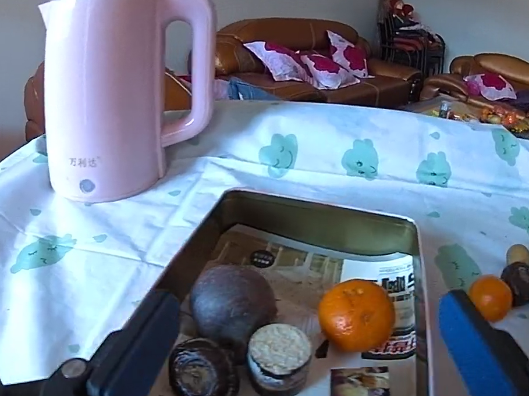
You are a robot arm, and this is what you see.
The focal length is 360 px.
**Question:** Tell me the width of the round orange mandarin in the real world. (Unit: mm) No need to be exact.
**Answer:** roughly 44 mm

